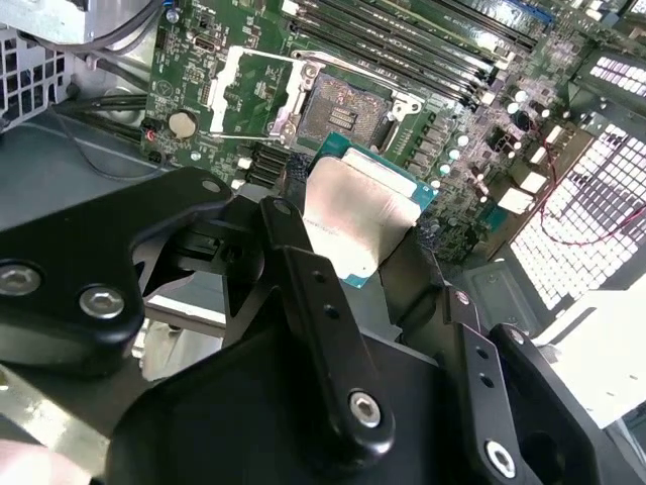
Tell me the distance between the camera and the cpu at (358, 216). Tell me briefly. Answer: It's 14.6 centimeters away.
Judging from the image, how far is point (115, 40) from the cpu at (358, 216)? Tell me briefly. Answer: About 18.5 centimeters.
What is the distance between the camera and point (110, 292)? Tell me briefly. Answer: The depth is 6.4 centimeters.
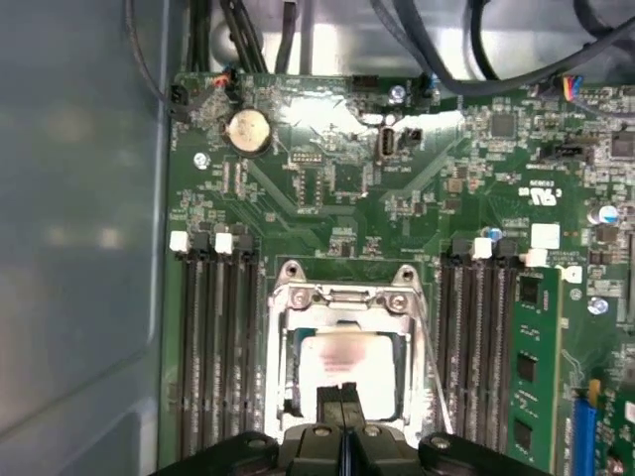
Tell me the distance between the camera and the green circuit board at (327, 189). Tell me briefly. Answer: It's 19.1 centimeters away.
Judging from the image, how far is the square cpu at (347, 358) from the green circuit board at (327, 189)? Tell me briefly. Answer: About 8.0 centimeters.
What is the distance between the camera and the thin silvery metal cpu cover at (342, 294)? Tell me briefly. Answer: The depth is 18.5 centimeters.
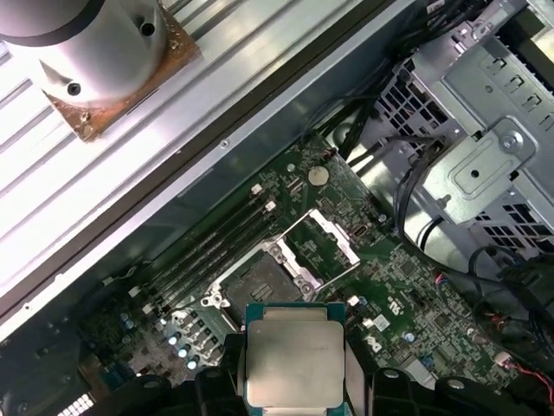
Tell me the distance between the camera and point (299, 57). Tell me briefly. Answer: It's 18.9 centimeters away.
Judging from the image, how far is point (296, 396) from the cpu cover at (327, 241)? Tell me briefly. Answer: About 19.5 centimeters.
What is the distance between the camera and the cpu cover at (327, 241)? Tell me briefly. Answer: The depth is 33.1 centimeters.
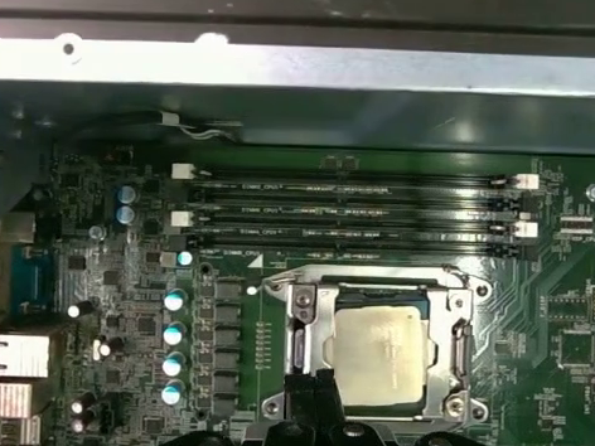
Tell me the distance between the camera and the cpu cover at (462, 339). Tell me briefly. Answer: It's 22.6 centimeters away.
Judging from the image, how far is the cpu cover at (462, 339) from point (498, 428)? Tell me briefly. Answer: About 4.7 centimeters.
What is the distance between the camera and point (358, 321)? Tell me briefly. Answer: The depth is 22.2 centimeters.
